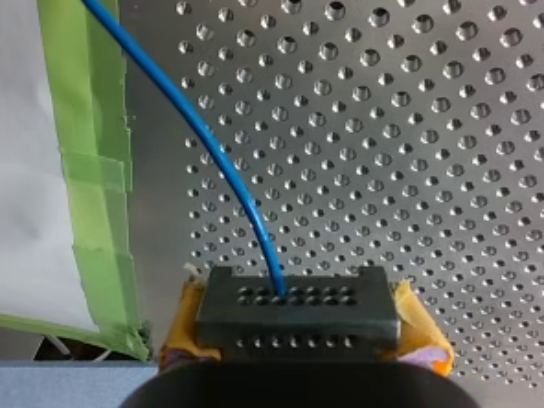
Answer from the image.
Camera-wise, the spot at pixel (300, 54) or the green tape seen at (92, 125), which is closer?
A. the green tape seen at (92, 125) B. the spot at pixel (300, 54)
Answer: B
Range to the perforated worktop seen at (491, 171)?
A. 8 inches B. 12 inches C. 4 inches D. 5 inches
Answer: B
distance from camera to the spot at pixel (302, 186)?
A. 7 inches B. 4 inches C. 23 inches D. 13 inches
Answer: D
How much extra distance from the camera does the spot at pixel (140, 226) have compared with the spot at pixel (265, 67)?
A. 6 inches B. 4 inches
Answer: B
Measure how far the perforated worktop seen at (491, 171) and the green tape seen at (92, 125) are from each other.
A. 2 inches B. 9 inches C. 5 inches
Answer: B
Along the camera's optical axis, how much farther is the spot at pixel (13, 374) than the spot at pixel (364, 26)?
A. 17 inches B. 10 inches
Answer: B
